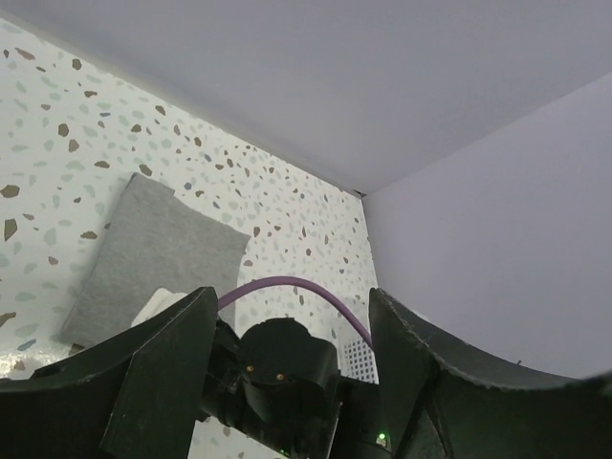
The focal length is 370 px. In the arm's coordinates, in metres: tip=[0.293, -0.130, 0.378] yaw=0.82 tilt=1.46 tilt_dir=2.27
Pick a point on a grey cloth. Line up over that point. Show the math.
Grey cloth: pixel (160, 244)
Where the gripper would land: (26, 397)
Error right in the picture: about 0.085 m
Error up in the picture: about 0.205 m
Picture right, in the arm's axes = (cos(yaw), sin(yaw)) = (cos(0.82), sin(0.82)) = (0.682, 0.731)
Picture up, in the arm's axes = (-sin(yaw), cos(yaw)) = (-0.731, 0.682)
Move = error right * picture right + error up * picture up = 0.085 * (0.682, 0.731) + 0.205 * (-0.731, 0.682) = (-0.092, 0.202) m
Goal = tip + move = (0.293, -0.130) + (-0.092, 0.202) = (0.201, 0.072) m
Length of the move = sqrt((-0.092)^2 + 0.202^2) = 0.222 m
Lined up before the move (within 0.02 m)? 0.222 >= 0.02, so no
